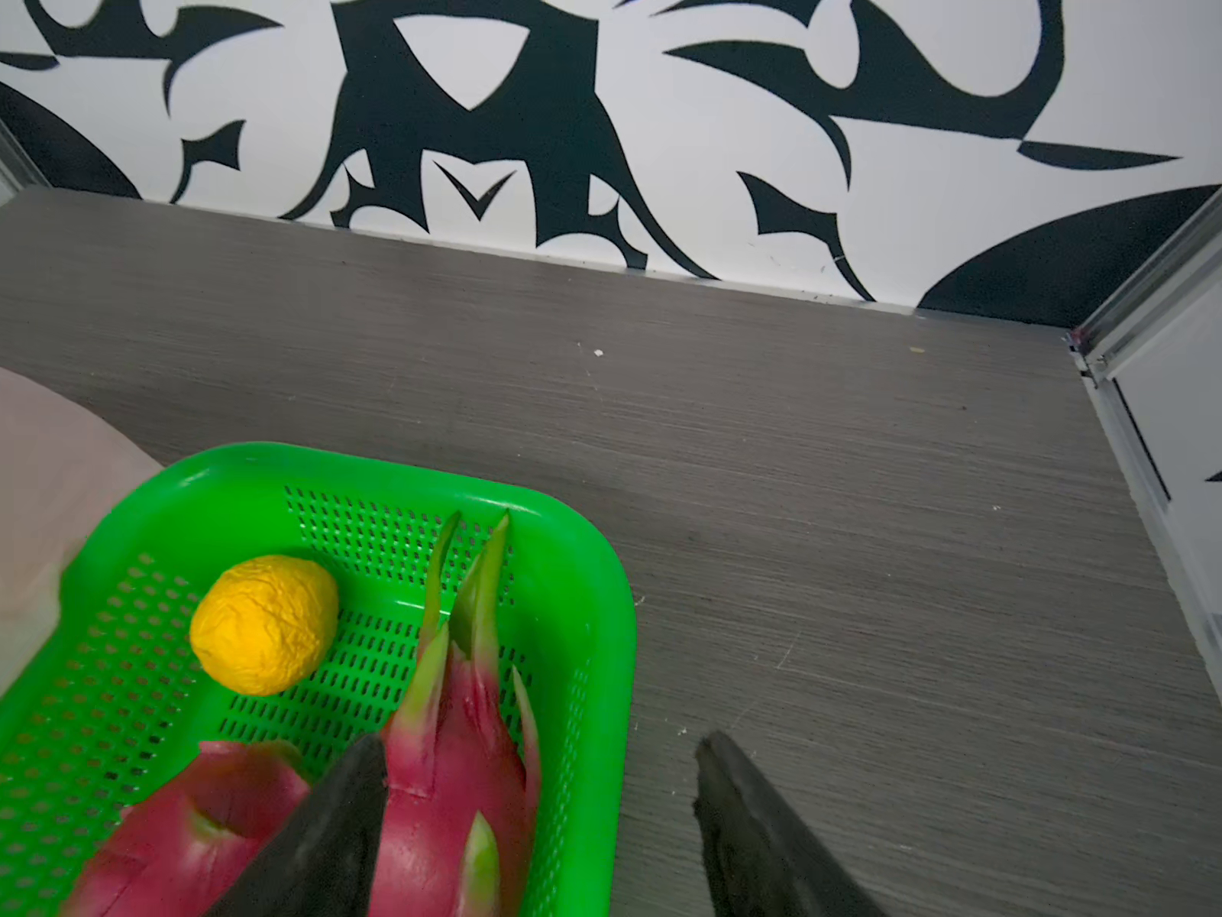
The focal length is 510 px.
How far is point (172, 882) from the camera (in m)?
0.186
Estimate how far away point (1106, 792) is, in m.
0.270
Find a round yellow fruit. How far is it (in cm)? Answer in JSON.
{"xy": [263, 632], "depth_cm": 25.9}
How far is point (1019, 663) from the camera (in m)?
0.305
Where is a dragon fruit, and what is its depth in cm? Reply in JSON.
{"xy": [461, 781], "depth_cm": 19.9}
